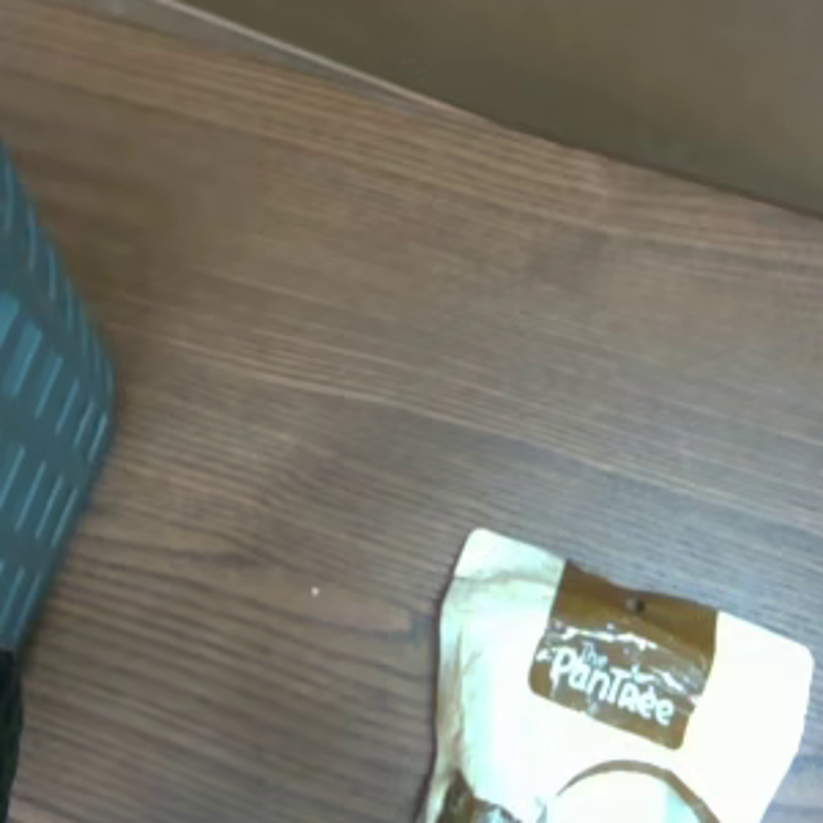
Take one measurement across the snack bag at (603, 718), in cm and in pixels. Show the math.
Physical size ≈ 14.9 cm
Edge pixels: (438, 694), (797, 748)
Apparent size = √((797 - 438)² + (748 - 694)²) = 363 px
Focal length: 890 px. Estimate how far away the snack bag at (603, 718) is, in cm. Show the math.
Depth = focal length × physical size / apparent size = 890 × 14.9 / 363 = 36.5 cm
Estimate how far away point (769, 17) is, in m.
0.373
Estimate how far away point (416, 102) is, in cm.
48.4
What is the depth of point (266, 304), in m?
0.440
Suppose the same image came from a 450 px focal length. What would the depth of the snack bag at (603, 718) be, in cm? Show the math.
Depth = focal length × physical size / apparent size = 450 × 14.9 / 363 = 18.5 cm
